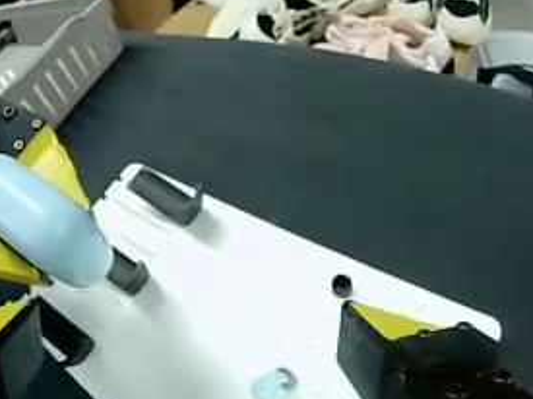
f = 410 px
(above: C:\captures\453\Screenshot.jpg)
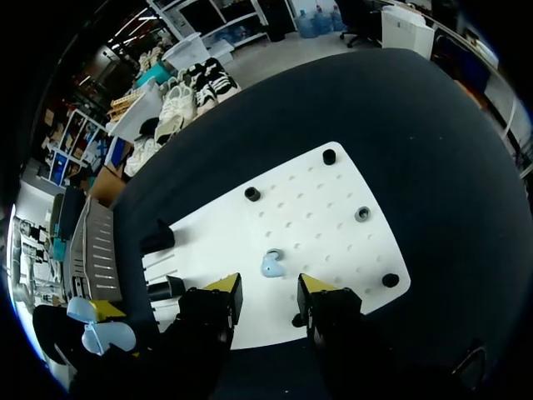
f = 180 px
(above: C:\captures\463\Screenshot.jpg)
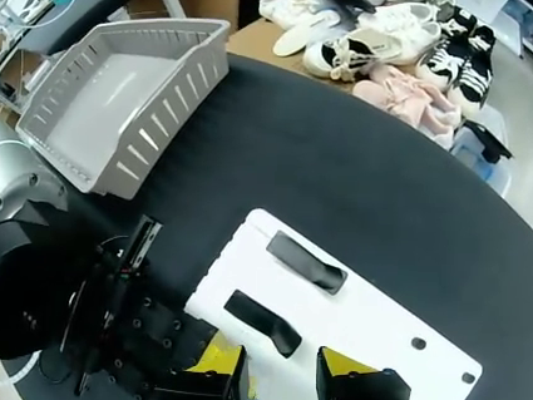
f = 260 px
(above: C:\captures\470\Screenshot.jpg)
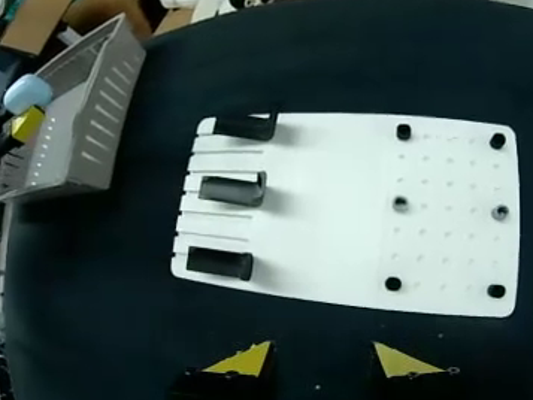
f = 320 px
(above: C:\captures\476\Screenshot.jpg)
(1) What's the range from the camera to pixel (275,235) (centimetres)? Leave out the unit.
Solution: 25.6
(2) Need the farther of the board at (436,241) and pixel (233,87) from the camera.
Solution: pixel (233,87)
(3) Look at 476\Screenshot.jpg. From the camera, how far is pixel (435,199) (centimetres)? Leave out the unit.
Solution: 21.3
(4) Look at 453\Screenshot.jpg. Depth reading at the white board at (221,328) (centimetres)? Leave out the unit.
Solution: 23.4
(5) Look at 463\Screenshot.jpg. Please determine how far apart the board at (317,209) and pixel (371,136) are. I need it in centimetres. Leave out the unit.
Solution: 10.6
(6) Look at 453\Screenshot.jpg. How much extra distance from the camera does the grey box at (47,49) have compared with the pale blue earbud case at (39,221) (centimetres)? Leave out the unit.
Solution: 23.8
